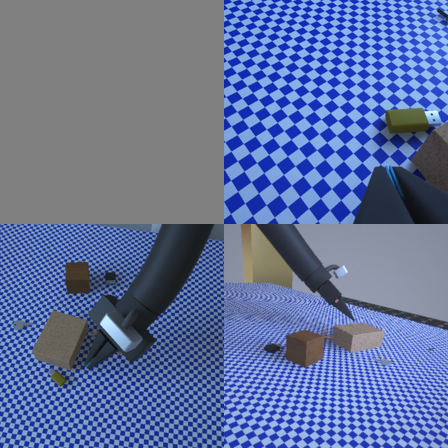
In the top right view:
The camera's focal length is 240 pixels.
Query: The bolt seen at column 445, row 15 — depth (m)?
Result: It's 0.266 m away.
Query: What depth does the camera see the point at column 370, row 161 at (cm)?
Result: Maybe 16.9 cm.
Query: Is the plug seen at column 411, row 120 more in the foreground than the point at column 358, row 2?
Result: Yes
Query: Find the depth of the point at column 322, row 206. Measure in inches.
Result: Around 6.0 in.
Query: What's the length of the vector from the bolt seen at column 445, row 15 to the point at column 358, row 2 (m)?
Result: About 0.101 m, straight-line.
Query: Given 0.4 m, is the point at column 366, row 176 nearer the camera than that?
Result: Yes
